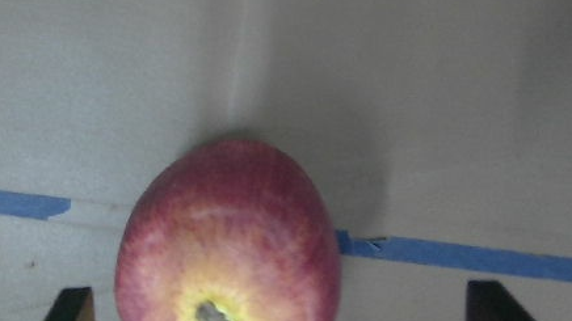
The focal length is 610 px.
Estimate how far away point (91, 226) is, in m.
0.242
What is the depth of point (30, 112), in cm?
23.8
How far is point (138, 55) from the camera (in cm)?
23.3
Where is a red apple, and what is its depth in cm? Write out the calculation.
Location: (230, 277)
Endpoints: (117, 265), (339, 265)
Size in the image = 339 - 117 = 222 px
Actual size ≈ 6.9 cm
Depth = focal length * actual size / size in the image = 610 * 6.9 / 222 = 19.0 cm
